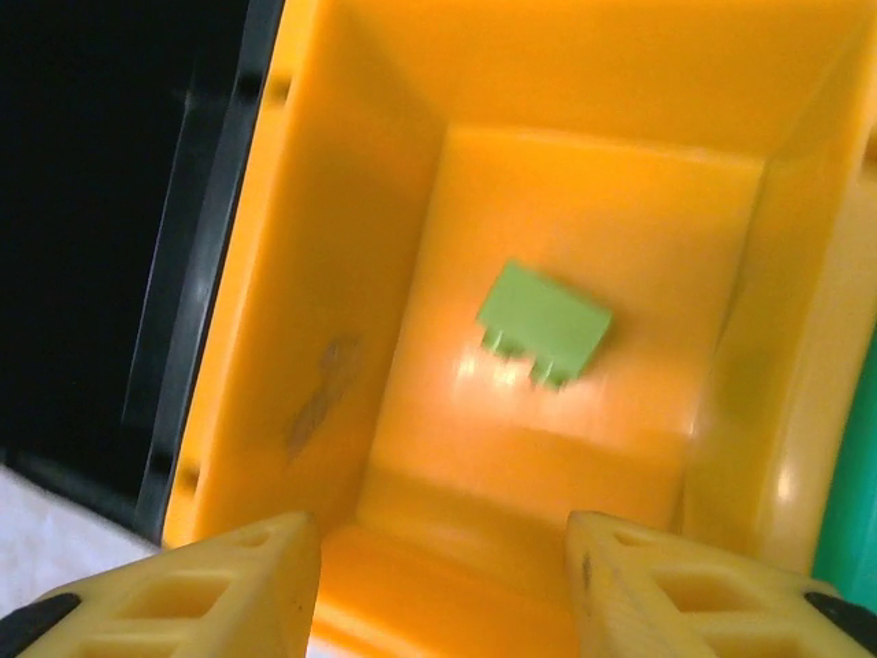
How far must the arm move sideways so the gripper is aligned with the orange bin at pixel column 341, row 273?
2.7 cm left
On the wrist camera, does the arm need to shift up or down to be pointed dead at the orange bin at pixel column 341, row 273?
Up
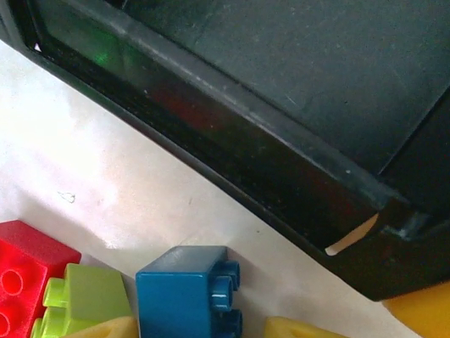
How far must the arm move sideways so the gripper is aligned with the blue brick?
0.5 cm left
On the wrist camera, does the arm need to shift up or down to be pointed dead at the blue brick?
Up
